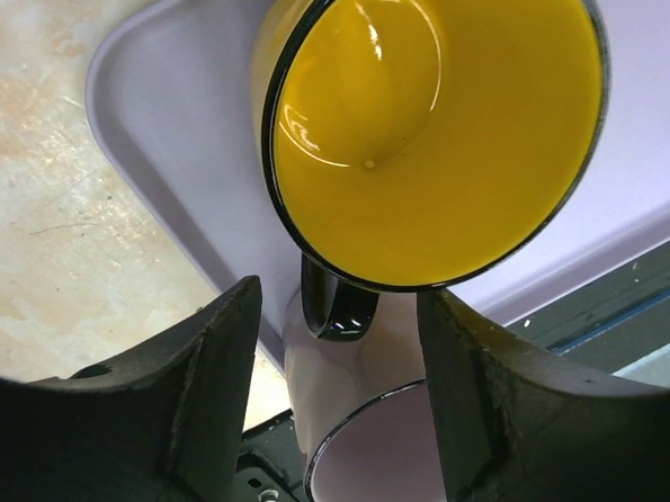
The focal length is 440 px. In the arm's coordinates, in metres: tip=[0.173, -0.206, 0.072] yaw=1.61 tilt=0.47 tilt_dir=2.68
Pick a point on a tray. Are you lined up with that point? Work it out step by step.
Tray: at (167, 90)
Where the gripper would land: (338, 286)
Offset right in the picture ≈ -0.052 m
Offset up in the picture ≈ 0.060 m
Picture right, in the arm's axes = (cos(yaw), sin(yaw)) = (cos(1.61), sin(1.61)) = (-0.039, 0.999)
Picture up, in the arm's axes = (-sin(yaw), cos(yaw)) = (-0.999, -0.039)
Move = offset right · picture right + offset up · picture up = -0.052 · (-0.039, 0.999) + 0.060 · (-0.999, -0.039) = (-0.058, -0.054) m
New position = tip + move = (0.173, -0.206) + (-0.058, -0.054) = (0.115, -0.260) m
Length of the move = √((-0.058)² + (-0.054)²) = 0.079 m
Lined up (within 0.02 m)? 0.079 ≥ 0.02, so no
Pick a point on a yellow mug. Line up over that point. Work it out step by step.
Yellow mug: at (429, 93)
Where the gripper would land: (338, 286)
Offset right in the picture ≈ 0.049 m
Offset up in the picture ≈ 0.054 m
Picture right, in the arm's axes = (cos(yaw), sin(yaw)) = (cos(1.61), sin(1.61)) = (-0.039, 0.999)
Picture up, in the arm's axes = (-sin(yaw), cos(yaw)) = (-0.999, -0.039)
Move = offset right · picture right + offset up · picture up = 0.049 · (-0.039, 0.999) + 0.054 · (-0.999, -0.039) = (-0.056, 0.047) m
New position = tip + move = (0.173, -0.206) + (-0.056, 0.047) = (0.117, -0.159) m
Length of the move = √((-0.056)² + 0.047²) = 0.073 m
Lined up to begin with (within 0.02 m)? 0.073 ≥ 0.02, so no
